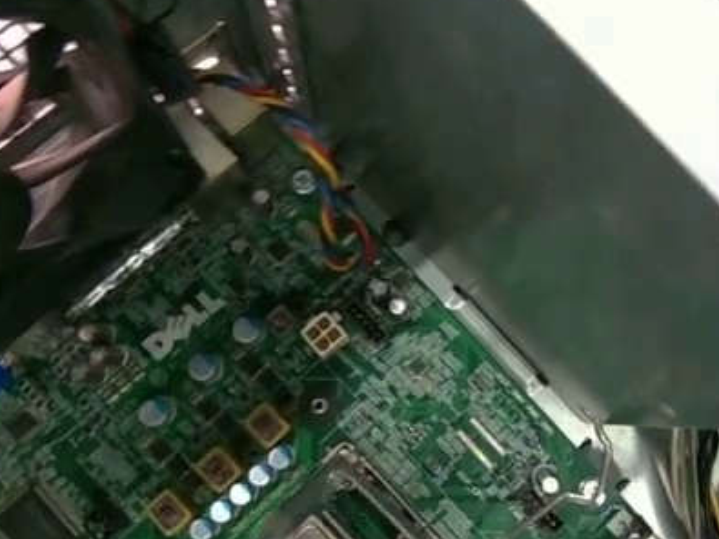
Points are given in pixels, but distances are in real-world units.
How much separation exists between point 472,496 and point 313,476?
4.8 centimetres

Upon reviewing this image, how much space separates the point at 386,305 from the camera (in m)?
0.22

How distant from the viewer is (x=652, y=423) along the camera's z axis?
0.548 feet

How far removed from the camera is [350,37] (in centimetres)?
15.3

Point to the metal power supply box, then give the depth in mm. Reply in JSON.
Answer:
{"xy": [676, 110], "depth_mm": 87}

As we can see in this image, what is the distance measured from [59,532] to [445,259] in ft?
0.46

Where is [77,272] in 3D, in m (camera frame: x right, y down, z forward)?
(-0.066, 0.001, 0.178)

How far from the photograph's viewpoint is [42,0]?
10.0 centimetres

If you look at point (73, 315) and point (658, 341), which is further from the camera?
point (73, 315)

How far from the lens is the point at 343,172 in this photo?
0.24 meters

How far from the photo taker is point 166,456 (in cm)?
21.6

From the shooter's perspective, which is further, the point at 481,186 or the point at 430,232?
the point at 430,232

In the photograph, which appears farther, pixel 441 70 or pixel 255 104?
pixel 255 104

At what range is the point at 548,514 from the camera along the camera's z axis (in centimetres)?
20.8

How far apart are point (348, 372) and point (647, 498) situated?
0.345ft

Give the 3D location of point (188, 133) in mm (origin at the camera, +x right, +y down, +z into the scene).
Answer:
(-46, -36, 204)

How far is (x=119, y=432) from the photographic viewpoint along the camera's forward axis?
219 millimetres

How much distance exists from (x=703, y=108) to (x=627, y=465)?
166 millimetres
